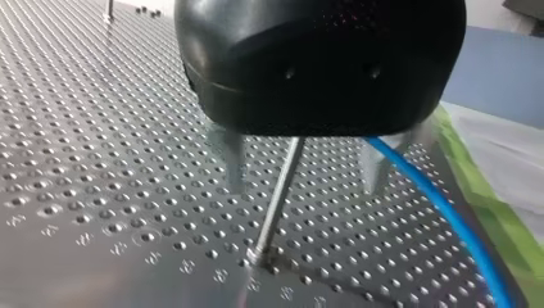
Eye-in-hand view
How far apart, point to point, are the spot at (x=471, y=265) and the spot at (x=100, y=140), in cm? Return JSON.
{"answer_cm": 30.8}
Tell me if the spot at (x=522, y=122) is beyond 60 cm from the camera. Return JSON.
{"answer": true}
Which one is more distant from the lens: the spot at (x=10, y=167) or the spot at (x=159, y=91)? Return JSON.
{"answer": "spot at (x=159, y=91)"}
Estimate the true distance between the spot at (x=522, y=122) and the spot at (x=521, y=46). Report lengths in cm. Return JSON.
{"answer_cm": 36.2}
